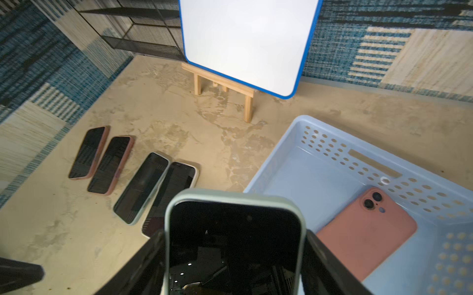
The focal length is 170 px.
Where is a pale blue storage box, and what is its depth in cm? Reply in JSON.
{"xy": [321, 166], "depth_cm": 32.3}
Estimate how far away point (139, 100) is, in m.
0.544
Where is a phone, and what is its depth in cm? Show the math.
Pixel: (86, 161)
Endpoints: (79, 178), (99, 127)
Size in the image = sqrt((99 - 79)^2 + (178 - 127)^2) = 55 px
Real size ≈ 15.0 cm
Distance from the camera = focal length * real size / size in the image = 170 * 15.0 / 55 = 46.4 cm
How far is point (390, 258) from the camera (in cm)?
24.7
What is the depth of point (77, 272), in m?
0.341
